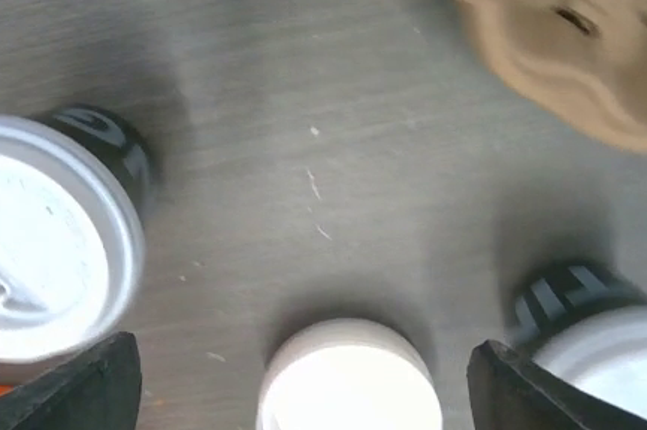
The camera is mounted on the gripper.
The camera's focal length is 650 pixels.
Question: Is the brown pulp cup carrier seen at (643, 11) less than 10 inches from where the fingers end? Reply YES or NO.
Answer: YES

